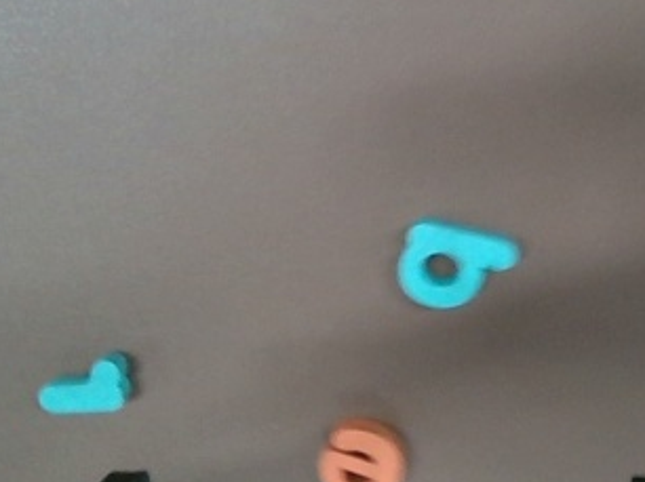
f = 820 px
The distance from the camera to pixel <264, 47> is 237 mm.
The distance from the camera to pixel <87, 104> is 249 mm.
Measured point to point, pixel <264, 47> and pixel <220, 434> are 123 mm apart.
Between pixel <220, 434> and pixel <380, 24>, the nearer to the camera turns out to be pixel <380, 24>.
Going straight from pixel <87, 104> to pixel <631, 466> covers 203 mm.
